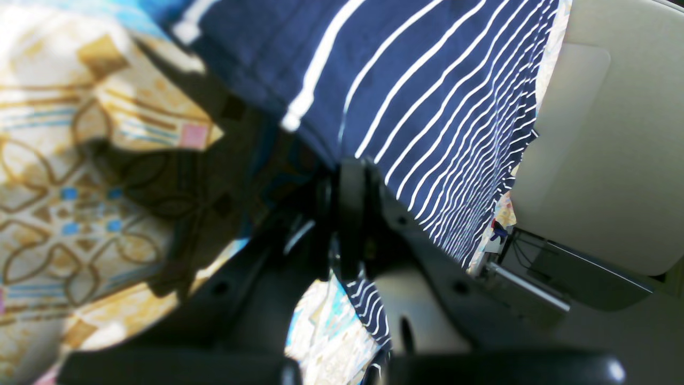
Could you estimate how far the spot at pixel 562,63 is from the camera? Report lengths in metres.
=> 0.650 m
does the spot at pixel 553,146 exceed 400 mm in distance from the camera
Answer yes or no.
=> yes
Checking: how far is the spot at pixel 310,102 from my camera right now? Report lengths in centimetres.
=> 10.7 cm
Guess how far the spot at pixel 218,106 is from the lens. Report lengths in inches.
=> 3.4 in
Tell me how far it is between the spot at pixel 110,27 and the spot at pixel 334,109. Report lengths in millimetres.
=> 74 mm
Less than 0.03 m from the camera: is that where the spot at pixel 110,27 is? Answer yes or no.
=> no
